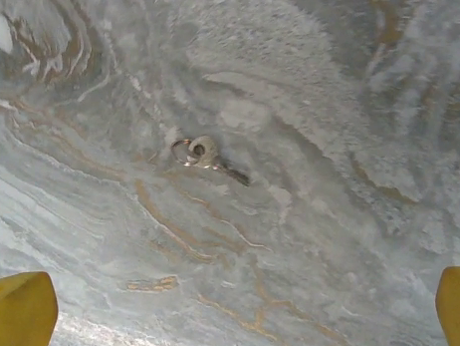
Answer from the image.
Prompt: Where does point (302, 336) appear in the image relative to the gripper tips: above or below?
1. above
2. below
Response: 2.

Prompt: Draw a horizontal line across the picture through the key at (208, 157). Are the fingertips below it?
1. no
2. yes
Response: 2.

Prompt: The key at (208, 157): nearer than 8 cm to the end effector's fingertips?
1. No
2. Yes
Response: 1.

